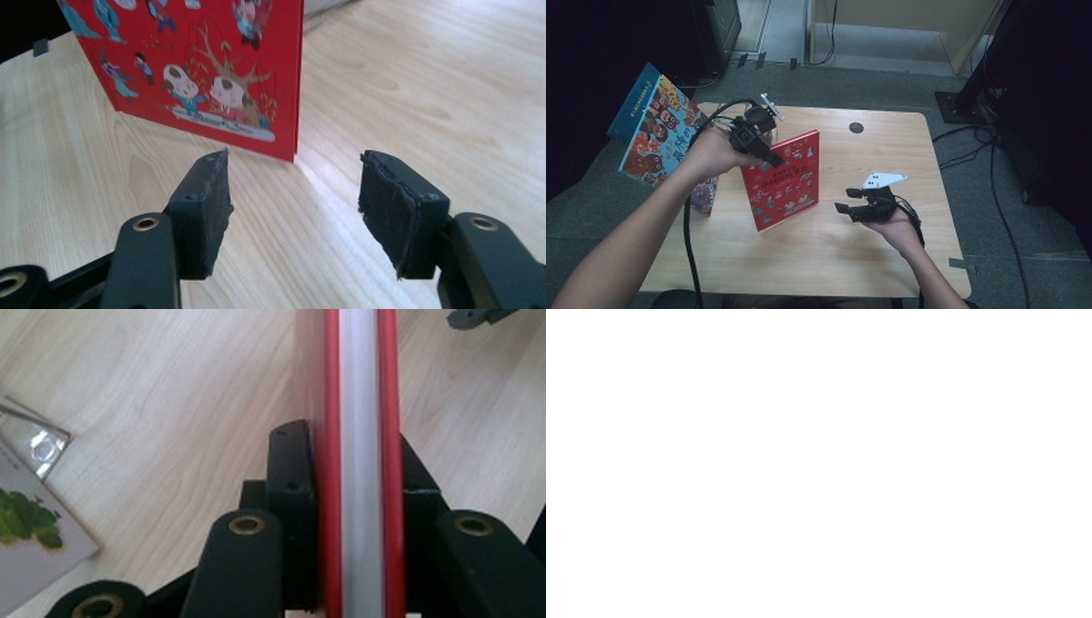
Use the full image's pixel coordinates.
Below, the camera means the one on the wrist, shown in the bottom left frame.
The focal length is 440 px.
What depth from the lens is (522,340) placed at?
0.360 m

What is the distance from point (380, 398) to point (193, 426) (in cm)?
25.4

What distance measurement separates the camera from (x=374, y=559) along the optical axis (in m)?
0.067

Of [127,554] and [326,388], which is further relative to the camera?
[127,554]

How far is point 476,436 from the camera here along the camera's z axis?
349 mm

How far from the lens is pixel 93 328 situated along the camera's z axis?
1.003 ft

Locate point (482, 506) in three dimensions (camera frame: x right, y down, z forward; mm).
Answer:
(170, 35, 346)

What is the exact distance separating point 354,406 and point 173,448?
254 mm

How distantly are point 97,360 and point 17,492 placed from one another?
10.4 cm

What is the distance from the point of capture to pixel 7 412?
11.59 inches

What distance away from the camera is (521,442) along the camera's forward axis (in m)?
0.355

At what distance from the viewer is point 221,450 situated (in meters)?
0.316

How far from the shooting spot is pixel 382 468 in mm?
70

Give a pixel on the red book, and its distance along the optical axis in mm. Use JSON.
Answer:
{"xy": [356, 332], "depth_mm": 73}

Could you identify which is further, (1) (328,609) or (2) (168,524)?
(2) (168,524)

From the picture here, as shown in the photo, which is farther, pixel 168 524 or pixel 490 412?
pixel 490 412

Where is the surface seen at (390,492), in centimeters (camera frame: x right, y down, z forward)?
(1.9, 0.5, 6.9)

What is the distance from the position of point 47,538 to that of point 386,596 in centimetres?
23.5
